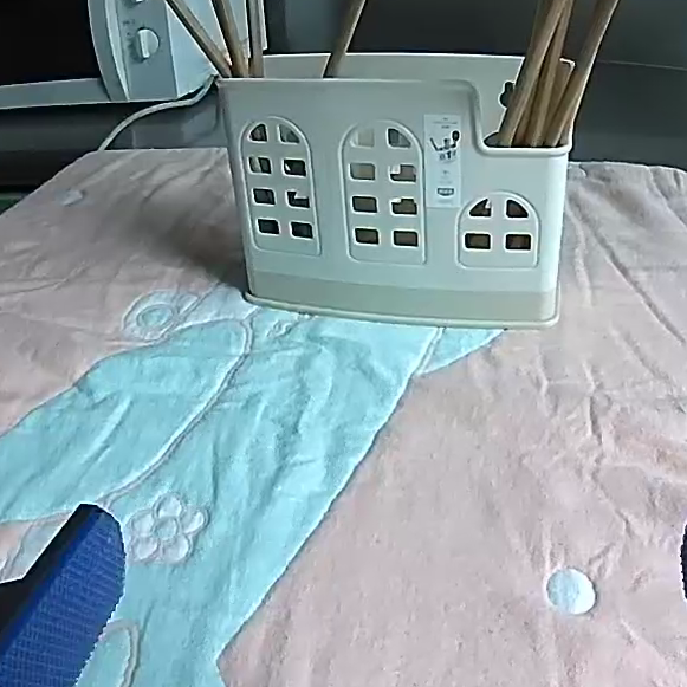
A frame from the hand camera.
Compared to 30 centimeters, is the white utensil holder @ (376,203) wider? (Y/N) -> N
